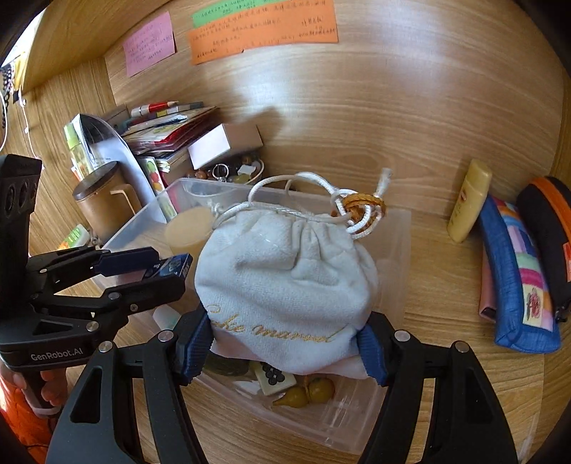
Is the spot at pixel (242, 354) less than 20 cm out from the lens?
yes

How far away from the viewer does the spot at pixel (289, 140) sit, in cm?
about 27.5 cm

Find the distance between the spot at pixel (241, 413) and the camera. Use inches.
about 5.0 in

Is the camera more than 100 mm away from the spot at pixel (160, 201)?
yes

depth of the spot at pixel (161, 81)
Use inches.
about 10.4 in

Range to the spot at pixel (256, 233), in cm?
about 8.4 cm

